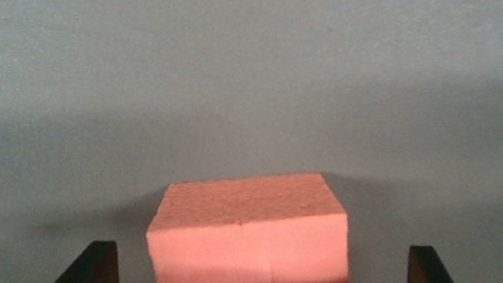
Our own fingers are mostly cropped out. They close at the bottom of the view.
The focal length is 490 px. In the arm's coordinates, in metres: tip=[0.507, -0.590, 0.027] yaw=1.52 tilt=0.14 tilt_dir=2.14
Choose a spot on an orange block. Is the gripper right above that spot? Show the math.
Orange block: pixel (253, 279)
Spot straight below the gripper: (263, 273)
Offset right in the image ≈ -0.004 m
Offset up in the image ≈ 0.007 m
Image right, in the arm's axes = (cos(yaw), sin(yaw)) = (cos(1.52), sin(1.52)) = (0.051, 0.999)
Image up, in the arm's axes = (-sin(yaw), cos(yaw)) = (-0.999, 0.051)
Move = offset right · image right + offset up · image up = -0.004 · (0.051, 0.999) + 0.007 · (-0.999, 0.051) = (-0.007, -0.004) m
Goal = tip + move = (0.507, -0.590) + (-0.007, -0.004) = (0.500, -0.594) m
Length of the move = √((-0.007)² + (-0.004)²) = 0.008 m
Lined up (within 0.02 m)? 0.008 < 0.02, so yes
